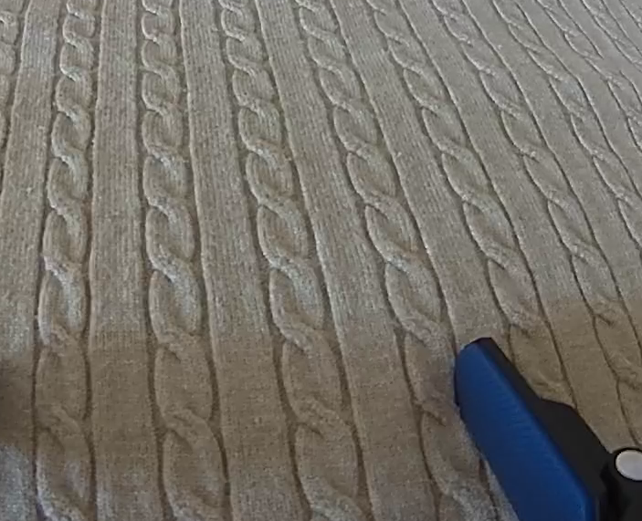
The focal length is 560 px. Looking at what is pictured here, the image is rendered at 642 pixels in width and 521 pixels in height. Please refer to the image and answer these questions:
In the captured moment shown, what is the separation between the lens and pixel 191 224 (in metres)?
0.13

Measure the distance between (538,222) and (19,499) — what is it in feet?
0.46

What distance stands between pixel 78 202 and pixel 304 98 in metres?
0.07

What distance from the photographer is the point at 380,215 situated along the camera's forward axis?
13.9 cm

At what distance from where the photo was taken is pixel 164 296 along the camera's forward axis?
0.12m

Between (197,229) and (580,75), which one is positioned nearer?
(197,229)

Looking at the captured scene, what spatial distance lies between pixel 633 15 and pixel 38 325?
27.7 centimetres

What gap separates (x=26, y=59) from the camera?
0.515 ft

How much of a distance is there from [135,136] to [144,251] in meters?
0.04

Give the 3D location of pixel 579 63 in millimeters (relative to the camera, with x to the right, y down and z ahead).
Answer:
(102, -71, 190)

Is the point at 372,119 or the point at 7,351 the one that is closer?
the point at 7,351

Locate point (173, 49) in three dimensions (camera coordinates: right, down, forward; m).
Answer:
(-0.046, -0.068, 0.166)

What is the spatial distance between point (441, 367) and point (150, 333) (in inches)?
2.48

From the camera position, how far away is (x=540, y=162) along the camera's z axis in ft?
0.52

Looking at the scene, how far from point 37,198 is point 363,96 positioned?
9.8 centimetres

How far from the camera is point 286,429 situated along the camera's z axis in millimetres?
108

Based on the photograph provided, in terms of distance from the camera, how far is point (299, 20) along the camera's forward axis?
7.22 inches

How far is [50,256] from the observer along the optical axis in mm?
119

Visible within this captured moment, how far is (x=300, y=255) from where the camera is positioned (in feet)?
0.43

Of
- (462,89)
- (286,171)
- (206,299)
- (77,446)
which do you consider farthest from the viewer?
(462,89)

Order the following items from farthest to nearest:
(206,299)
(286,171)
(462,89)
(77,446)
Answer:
(462,89) → (286,171) → (206,299) → (77,446)

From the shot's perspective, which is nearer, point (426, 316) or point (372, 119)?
point (426, 316)

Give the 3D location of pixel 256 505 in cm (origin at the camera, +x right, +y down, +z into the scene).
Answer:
(-1.1, 4.7, 9.9)
